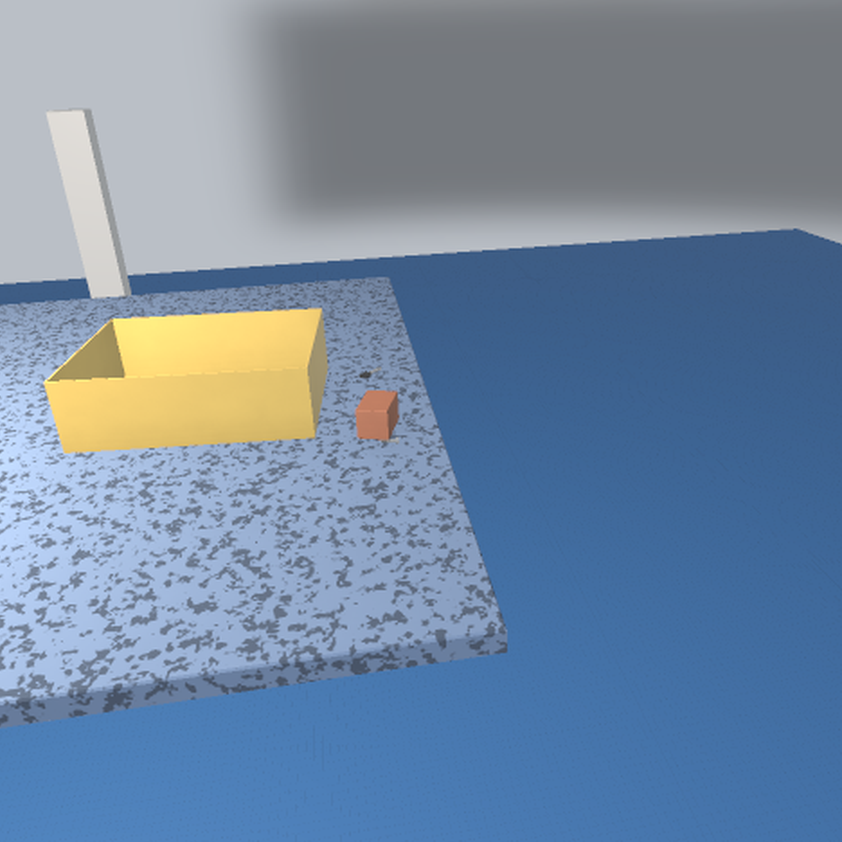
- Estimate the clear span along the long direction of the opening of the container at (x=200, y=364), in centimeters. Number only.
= 34.1
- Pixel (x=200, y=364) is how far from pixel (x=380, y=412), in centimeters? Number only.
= 40.7
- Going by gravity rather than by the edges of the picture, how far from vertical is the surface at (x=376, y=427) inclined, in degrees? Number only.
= 0
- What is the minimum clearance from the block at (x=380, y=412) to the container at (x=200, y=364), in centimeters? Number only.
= 6.1
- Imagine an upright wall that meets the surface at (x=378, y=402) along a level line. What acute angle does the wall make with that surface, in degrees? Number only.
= 89
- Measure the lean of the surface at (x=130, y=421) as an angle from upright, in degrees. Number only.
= 0
